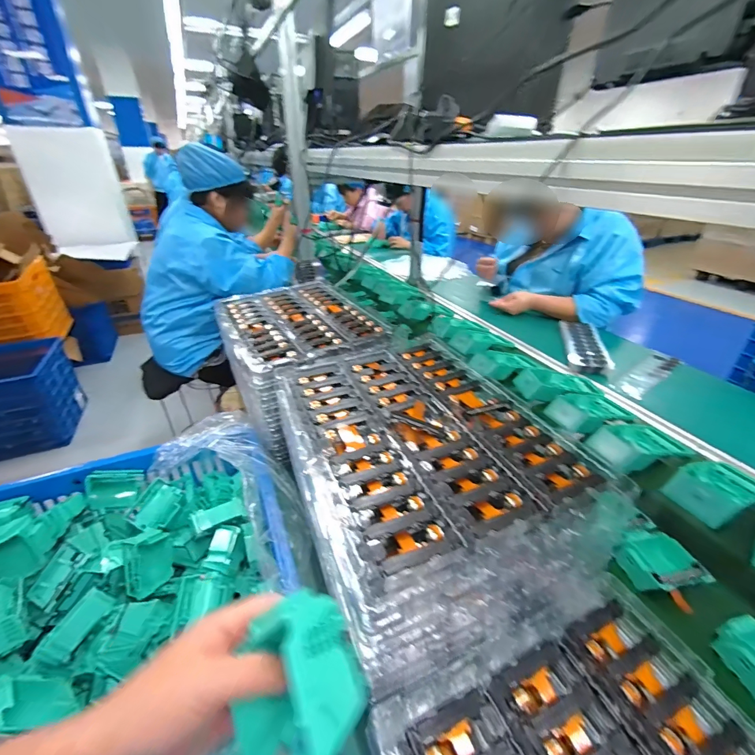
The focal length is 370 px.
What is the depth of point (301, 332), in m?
0.73
